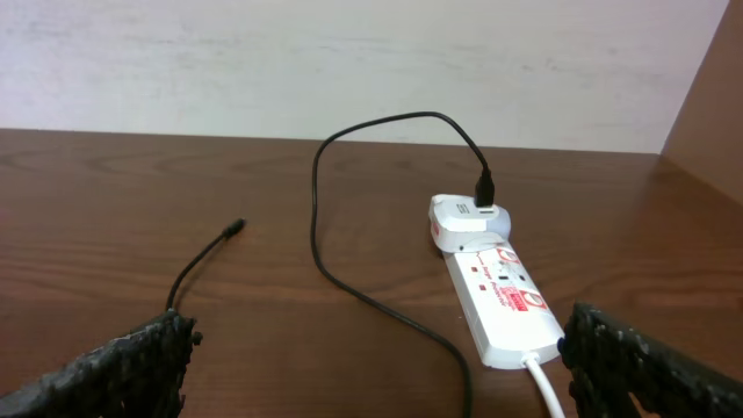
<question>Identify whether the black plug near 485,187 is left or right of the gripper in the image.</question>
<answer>Right.</answer>
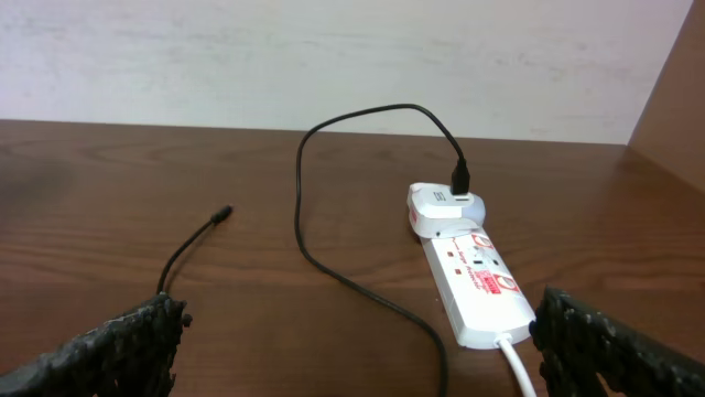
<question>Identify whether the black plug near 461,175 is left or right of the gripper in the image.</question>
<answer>Right.</answer>
